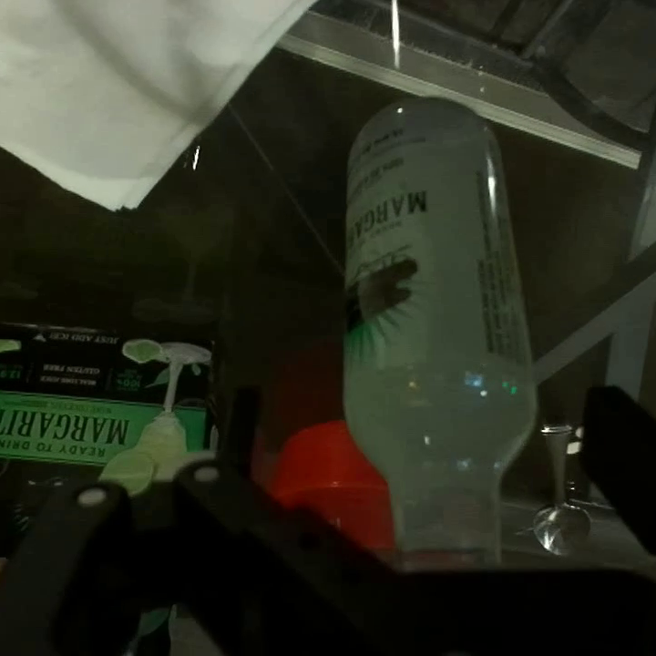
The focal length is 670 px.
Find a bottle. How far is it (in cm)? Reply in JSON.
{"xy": [439, 301], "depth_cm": 15.5}
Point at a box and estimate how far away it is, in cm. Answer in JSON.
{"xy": [56, 432], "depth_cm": 28.9}
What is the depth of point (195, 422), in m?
0.299
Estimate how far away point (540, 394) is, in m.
0.369
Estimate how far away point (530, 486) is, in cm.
46.3
